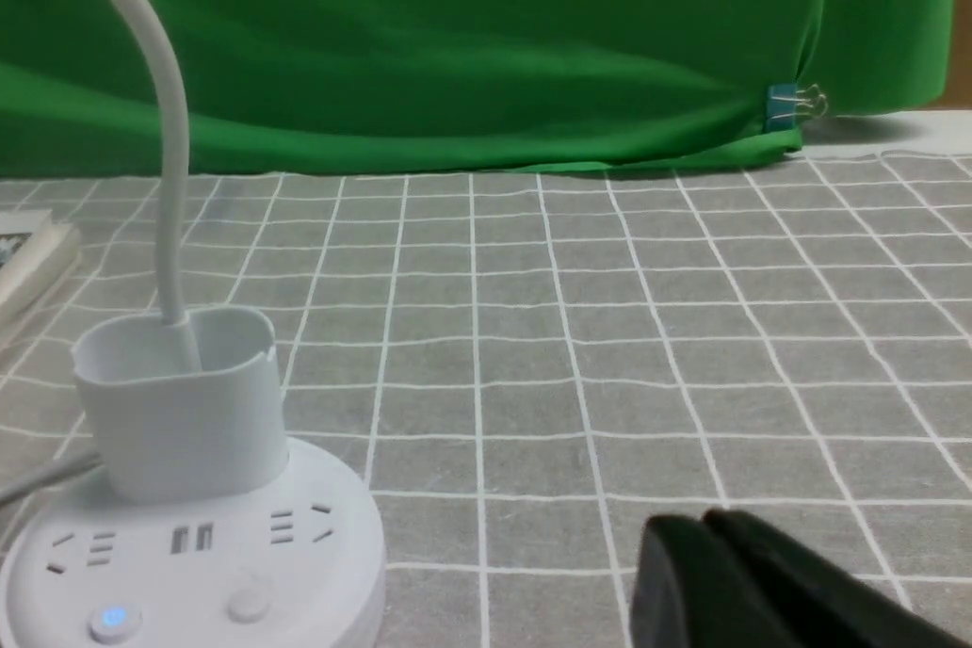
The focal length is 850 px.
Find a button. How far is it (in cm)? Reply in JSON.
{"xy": [116, 620], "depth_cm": 26.8}
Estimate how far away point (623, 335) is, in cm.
43.4
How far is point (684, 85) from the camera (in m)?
0.587
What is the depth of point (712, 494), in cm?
33.5
